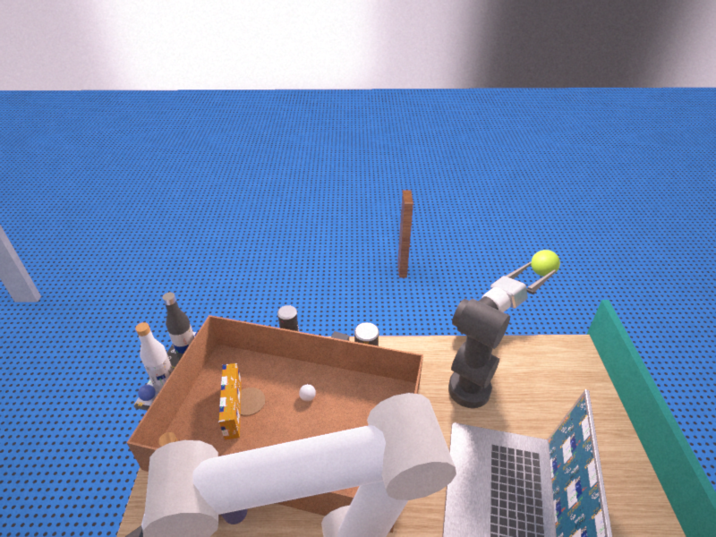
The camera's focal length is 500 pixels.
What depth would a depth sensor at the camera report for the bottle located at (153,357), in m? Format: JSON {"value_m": 1.25}
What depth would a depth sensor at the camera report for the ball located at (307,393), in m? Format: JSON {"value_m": 1.30}
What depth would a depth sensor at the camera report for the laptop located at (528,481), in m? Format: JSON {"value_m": 1.15}
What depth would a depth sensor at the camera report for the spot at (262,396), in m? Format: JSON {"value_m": 1.33}
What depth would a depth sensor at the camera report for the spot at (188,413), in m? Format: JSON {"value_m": 1.30}
